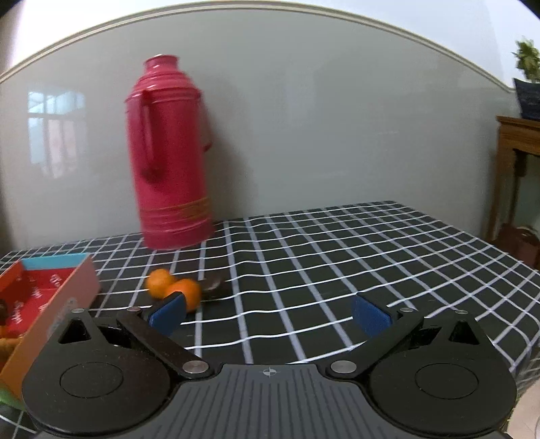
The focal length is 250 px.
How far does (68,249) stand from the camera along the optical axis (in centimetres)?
44.3

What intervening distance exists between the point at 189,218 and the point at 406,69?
720mm

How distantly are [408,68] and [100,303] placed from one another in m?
0.910

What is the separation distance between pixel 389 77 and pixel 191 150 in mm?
574

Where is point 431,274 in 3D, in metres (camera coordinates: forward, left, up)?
(0.297, -0.226, -0.056)

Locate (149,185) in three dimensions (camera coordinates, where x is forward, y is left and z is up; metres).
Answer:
(0.384, 0.202, 0.081)

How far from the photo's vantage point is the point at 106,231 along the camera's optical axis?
0.521 m

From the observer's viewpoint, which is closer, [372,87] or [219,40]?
[219,40]

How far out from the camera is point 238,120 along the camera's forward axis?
516mm

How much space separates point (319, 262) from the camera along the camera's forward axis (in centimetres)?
36.1

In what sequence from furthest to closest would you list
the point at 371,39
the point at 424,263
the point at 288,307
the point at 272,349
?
the point at 371,39, the point at 424,263, the point at 288,307, the point at 272,349

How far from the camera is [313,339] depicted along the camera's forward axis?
8.71 inches

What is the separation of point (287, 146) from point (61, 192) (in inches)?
22.58

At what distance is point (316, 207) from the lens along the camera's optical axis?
62.1 cm

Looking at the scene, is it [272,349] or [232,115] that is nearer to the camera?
[272,349]

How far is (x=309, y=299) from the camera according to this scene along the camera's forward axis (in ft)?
0.927

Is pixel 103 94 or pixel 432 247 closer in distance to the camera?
pixel 432 247

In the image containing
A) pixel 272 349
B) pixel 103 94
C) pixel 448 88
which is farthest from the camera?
pixel 448 88

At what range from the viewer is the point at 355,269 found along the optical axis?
33.3 cm

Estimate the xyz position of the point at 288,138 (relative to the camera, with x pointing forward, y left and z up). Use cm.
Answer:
(55.3, -4.3, 22.1)

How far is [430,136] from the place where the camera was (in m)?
0.632

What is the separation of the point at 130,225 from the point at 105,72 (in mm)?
381

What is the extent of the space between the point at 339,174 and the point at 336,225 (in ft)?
0.580
